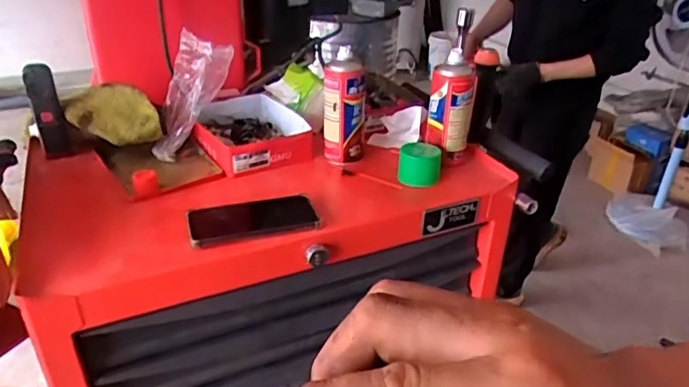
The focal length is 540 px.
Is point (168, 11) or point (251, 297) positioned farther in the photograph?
point (168, 11)

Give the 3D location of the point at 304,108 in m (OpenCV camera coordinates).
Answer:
(-0.071, -0.150, 0.941)

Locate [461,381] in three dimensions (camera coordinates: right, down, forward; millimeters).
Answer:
(38, 61, 174)

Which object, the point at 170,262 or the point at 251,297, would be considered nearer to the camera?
the point at 170,262

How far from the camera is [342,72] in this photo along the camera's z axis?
78.0 centimetres

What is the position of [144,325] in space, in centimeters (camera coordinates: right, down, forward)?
(-24.5, 16.2, 65.7)

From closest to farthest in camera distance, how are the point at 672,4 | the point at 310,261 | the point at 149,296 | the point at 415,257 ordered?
the point at 149,296, the point at 310,261, the point at 415,257, the point at 672,4

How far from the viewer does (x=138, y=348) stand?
674 millimetres

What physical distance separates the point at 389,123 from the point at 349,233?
265 millimetres

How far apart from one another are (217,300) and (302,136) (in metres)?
0.299

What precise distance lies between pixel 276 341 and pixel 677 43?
2.487m

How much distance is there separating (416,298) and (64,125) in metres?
0.810

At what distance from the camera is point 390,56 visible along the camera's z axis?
2.778 metres

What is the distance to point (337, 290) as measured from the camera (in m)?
0.775

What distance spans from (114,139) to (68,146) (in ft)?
0.335

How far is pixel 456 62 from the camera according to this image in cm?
80.5

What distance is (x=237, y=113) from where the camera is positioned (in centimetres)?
101.0

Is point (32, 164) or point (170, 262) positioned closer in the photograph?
point (170, 262)

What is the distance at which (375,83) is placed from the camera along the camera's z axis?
1075mm

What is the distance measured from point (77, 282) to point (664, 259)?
2.602 metres

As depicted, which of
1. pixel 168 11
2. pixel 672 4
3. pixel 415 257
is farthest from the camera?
pixel 672 4

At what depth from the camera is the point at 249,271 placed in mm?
676

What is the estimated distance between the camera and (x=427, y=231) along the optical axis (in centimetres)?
77.9
